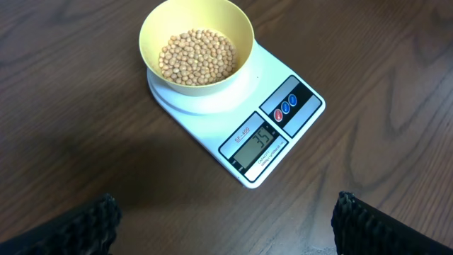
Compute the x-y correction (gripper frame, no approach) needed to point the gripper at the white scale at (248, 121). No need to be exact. right 2 centimetres and down 4 centimetres
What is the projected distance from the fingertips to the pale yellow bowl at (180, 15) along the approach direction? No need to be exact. about 23 centimetres
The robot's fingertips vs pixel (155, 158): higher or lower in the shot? lower
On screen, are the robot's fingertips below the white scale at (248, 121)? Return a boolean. true
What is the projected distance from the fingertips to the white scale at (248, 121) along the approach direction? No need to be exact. about 18 centimetres
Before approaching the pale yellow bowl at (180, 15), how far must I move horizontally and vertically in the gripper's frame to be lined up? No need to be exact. left 6 centimetres and up 7 centimetres
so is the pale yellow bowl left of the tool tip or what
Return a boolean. true
